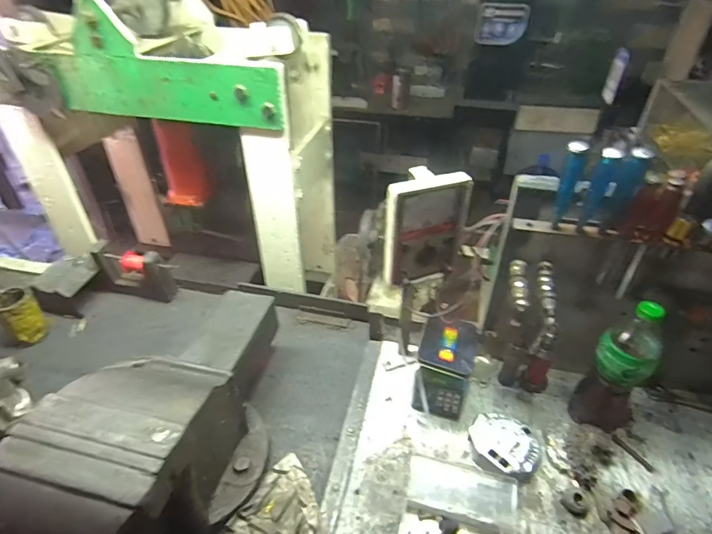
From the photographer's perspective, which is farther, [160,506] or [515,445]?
[515,445]

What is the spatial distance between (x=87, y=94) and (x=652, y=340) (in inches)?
46.58

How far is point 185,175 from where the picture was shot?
1.191 meters

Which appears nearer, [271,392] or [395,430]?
[395,430]

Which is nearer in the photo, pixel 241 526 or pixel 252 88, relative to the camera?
pixel 241 526

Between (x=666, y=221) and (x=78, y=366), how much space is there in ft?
3.803

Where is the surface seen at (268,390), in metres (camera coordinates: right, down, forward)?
(-0.179, 0.251, 0.887)

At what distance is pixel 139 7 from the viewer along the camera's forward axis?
0.950 m

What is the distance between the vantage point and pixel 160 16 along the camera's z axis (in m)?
0.968

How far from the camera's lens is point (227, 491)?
2.261 ft

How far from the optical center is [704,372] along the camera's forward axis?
2.606ft

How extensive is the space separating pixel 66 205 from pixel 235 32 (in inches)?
26.83

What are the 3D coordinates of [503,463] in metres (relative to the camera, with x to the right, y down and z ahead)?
(0.230, 0.309, 0.687)

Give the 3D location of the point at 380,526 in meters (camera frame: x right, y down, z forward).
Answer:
(0.036, 0.389, 0.654)

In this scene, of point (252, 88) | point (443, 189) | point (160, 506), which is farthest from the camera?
point (252, 88)

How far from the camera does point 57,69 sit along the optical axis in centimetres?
94.4

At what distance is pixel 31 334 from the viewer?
961 millimetres

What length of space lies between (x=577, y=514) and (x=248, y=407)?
563 millimetres

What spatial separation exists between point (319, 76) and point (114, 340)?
0.815 meters

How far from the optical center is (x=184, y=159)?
117.5cm

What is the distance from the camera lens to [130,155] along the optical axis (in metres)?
1.437

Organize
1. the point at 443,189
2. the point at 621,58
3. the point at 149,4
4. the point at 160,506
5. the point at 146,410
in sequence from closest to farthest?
the point at 160,506 < the point at 146,410 < the point at 443,189 < the point at 149,4 < the point at 621,58

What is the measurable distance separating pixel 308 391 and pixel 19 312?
64.7 centimetres
